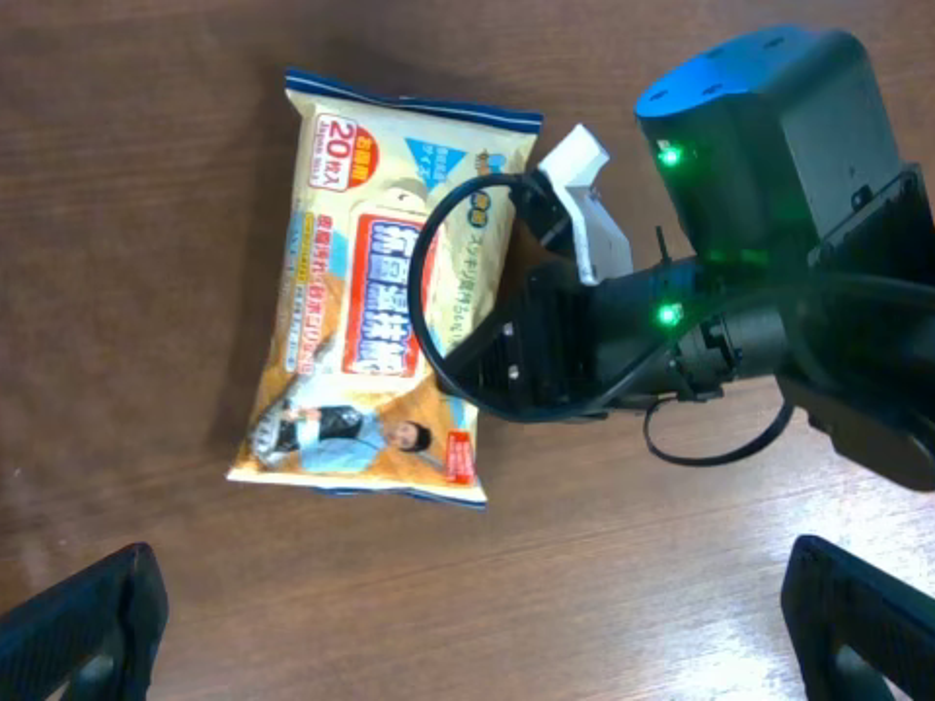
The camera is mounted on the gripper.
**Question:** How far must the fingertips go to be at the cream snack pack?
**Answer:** About 0.238 m.

